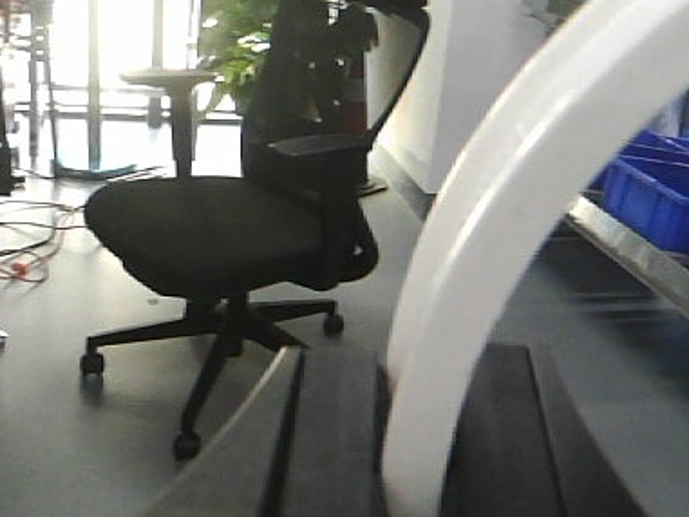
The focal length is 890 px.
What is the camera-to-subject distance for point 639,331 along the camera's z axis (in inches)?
100.22

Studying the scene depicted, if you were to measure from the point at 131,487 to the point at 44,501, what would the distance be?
0.151 metres

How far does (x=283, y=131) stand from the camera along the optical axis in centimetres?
220.1

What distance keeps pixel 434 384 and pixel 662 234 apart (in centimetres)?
223.3

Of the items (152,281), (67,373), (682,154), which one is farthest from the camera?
(682,154)

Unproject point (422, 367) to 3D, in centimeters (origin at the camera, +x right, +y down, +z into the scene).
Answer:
(0.7, 1.0, 8.7)

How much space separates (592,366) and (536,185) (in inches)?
93.43

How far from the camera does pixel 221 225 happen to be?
6.408 feet

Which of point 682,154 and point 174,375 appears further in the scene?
point 682,154

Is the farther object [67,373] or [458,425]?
[67,373]

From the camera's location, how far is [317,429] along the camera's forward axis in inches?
3.63

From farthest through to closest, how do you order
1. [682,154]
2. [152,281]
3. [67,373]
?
[682,154], [67,373], [152,281]

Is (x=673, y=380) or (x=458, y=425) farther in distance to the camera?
(x=673, y=380)

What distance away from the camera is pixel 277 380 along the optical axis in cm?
10.2

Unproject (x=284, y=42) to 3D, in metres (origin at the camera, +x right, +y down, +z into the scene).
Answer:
(-0.149, -0.527, 2.159)

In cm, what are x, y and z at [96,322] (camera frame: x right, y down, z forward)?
(-61.3, 15.5, 230.9)

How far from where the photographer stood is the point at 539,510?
8.1 centimetres

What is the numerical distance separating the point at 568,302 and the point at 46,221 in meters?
1.597

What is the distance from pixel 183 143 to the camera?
2.146 meters

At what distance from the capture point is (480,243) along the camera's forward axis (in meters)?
0.082

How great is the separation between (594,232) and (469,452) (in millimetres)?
2408

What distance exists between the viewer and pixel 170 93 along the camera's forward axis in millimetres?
2086

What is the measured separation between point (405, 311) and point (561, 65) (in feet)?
0.096
